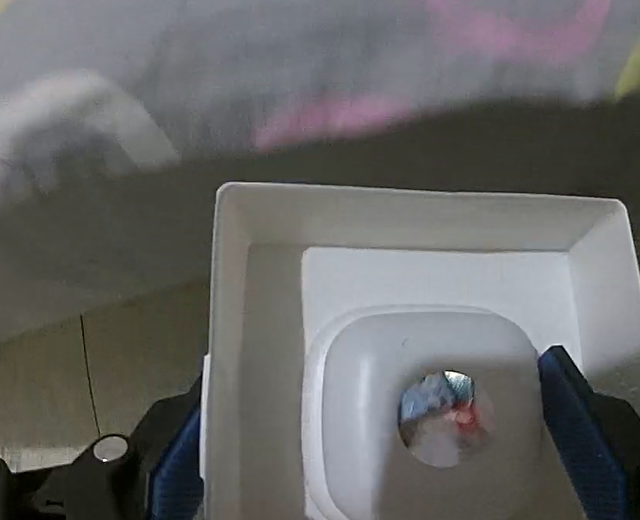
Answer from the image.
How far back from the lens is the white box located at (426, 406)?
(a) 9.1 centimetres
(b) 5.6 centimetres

(a) 9.1 centimetres

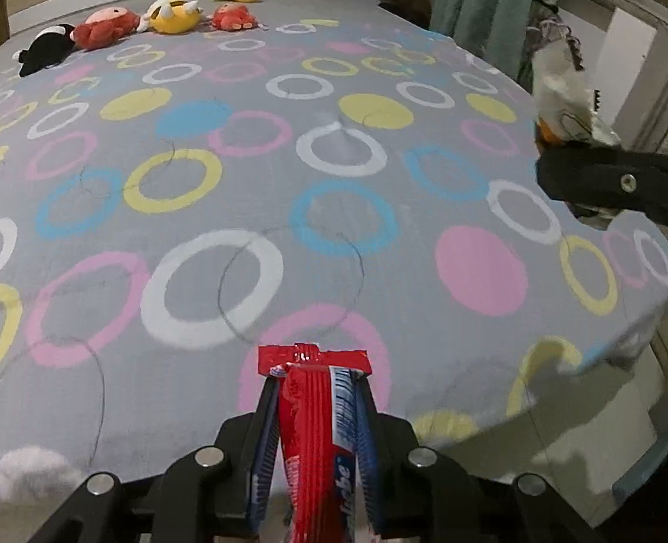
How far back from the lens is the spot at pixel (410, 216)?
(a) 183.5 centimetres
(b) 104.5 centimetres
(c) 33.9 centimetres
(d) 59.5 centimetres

(c) 33.9 centimetres

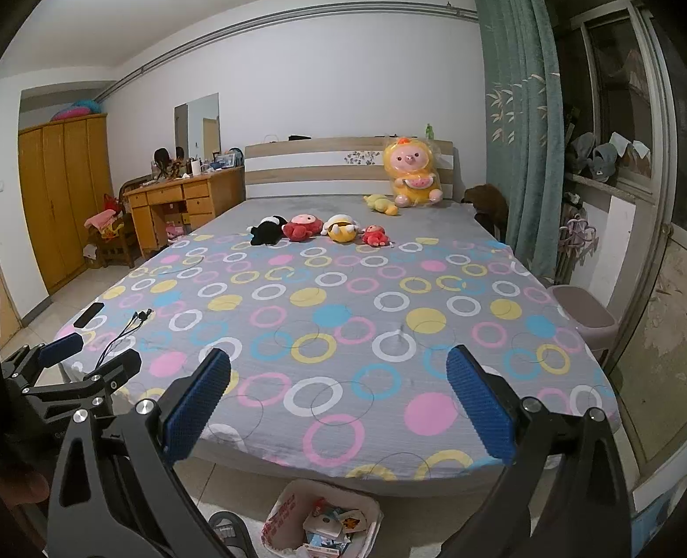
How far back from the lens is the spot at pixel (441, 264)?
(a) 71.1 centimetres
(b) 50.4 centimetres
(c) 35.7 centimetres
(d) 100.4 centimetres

(d) 100.4 centimetres

